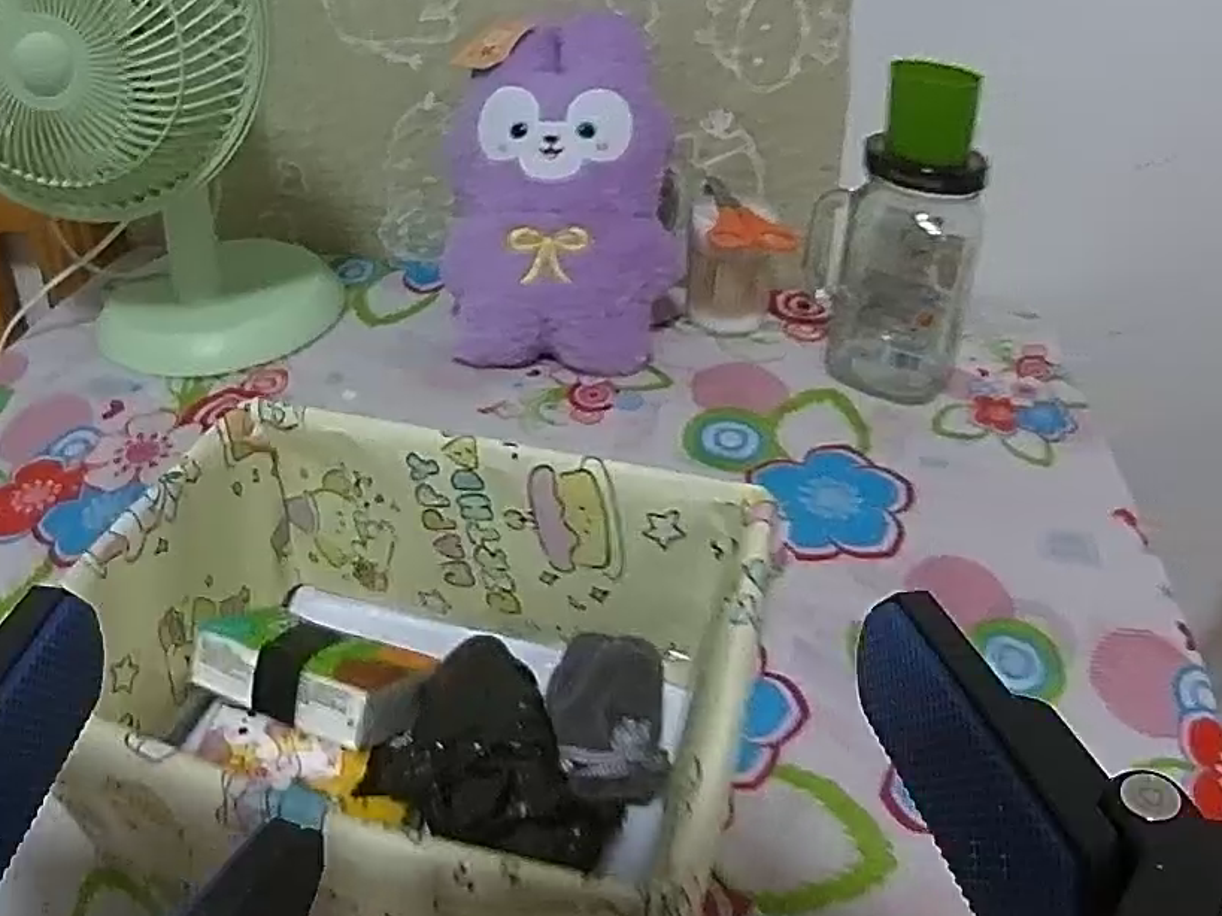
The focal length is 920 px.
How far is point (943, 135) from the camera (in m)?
0.421
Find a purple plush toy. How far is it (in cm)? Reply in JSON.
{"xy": [561, 200], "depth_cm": 50.9}
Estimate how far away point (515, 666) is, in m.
0.280
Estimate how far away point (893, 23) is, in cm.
52.3
